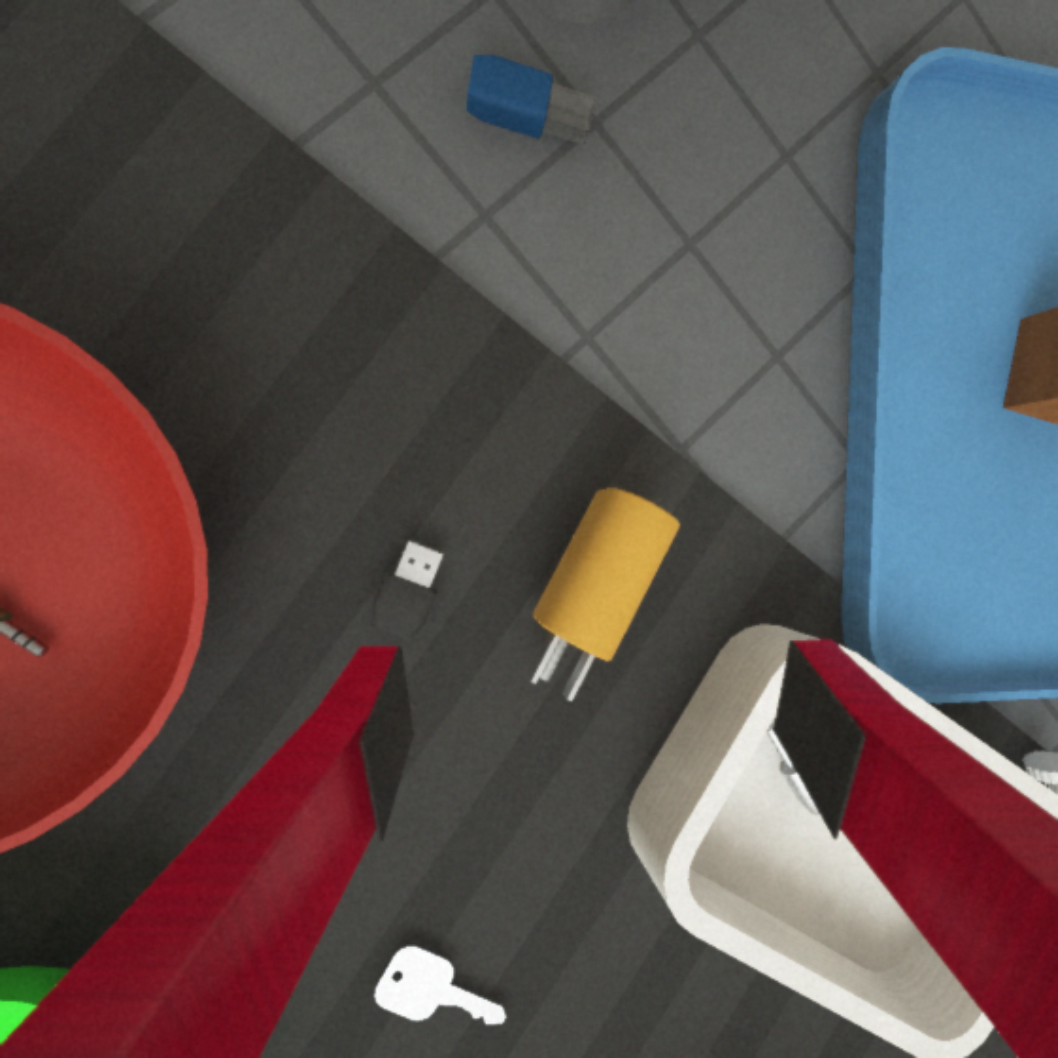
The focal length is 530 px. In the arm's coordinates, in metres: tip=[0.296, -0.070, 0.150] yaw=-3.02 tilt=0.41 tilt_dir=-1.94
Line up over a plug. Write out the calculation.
Plug: pixel (601, 580)
Where the gripper would land: (528, 619)
Gap right in the picture ~ 0.016 m
Gap up in the picture ~ 0.017 m
Picture right, in the arm's axes = (cos(yaw), sin(yaw)) = (cos(-3.02), sin(-3.02)) = (-0.993, -0.121)
Picture up, in the arm's axes = (-sin(yaw), cos(yaw)) = (0.121, -0.993)
Move = gap right * picture right + gap up * picture up = 0.016 * (-0.993, -0.121) + 0.017 * (0.121, -0.993) = (-0.014, -0.019) m
New position = tip + move = (0.296, -0.070) + (-0.014, -0.019) = (0.282, -0.089) m
Distance to move = sqrt((-0.014)**2 + (-0.019)**2) = 0.024 m
Lined up to begin with (within 0.02 m)? 0.024 >= 0.02, so no
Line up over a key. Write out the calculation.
Key: pixel (429, 985)
Where the gripper would land: (528, 619)
Gap right in the picture ~ -0.036 m
Gap up in the picture ~ -0.121 m
Picture right, in the arm's axes = (cos(yaw), sin(yaw)) = (cos(-3.02), sin(-3.02)) = (-0.993, -0.121)
Picture up, in the arm's axes = (-sin(yaw), cos(yaw)) = (0.121, -0.993)
Move = gap right * picture right + gap up * picture up = -0.036 * (-0.993, -0.121) + (-0.121) * (0.121, -0.993) = (0.021, 0.125) m
New position = tip + move = (0.296, -0.070) + (0.021, 0.125) = (0.317, 0.055) m
Distance to move = sqrt(0.021**2 + 0.125**2) = 0.127 m
Lined up to begin with (within 0.02 m)? 0.127 >= 0.02, so no
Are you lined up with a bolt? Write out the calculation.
Bolt: pixel (1043, 767)
Where the gripper would land: (528, 619)
Gap right in the picture ~ 0.209 m
Gap up in the picture ~ -0.070 m
Picture right, in the arm's axes = (cos(yaw), sin(yaw)) = (cos(-3.02), sin(-3.02)) = (-0.993, -0.121)
Picture up, in the arm's axes = (-sin(yaw), cos(yaw)) = (0.121, -0.993)
Move = gap right * picture right + gap up * picture up = 0.209 * (-0.993, -0.121) + (-0.070) * (0.121, -0.993) = (-0.216, 0.044) m
New position = tip + move = (0.296, -0.070) + (-0.216, 0.044) = (0.080, -0.026) m
Distance to move = sqrt((-0.216)**2 + 0.044**2) = 0.220 m
Lined up (within 0.02 m)? 0.220 >= 0.02, so no
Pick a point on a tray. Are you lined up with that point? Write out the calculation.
Tray: pixel (792, 862)
Where the gripper would land: (528, 619)
Gap right in the picture ~ 0.100 m
Gap up in the picture ~ -0.098 m
Picture right, in the arm's axes = (cos(yaw), sin(yaw)) = (cos(-3.02), sin(-3.02)) = (-0.993, -0.121)
Picture up, in the arm's axes = (-sin(yaw), cos(yaw)) = (0.121, -0.993)
Move = gap right * picture right + gap up * picture up = 0.100 * (-0.993, -0.121) + (-0.098) * (0.121, -0.993) = (-0.111, 0.085) m
New position = tip + move = (0.296, -0.070) + (-0.111, 0.085) = (0.185, 0.015) m
Distance to move = sqrt((-0.111)**2 + 0.085**2) = 0.140 m
Lined up (within 0.02 m)? 0.140 >= 0.02, so no
